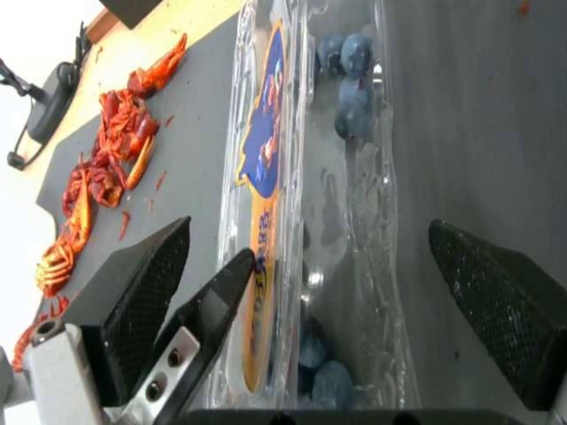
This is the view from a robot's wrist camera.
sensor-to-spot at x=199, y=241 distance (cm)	23.8
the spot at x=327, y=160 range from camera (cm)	19.1
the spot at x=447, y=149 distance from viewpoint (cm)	15.1
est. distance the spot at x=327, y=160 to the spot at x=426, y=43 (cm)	8.1
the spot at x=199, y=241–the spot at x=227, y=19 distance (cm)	20.1
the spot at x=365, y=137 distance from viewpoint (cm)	18.0
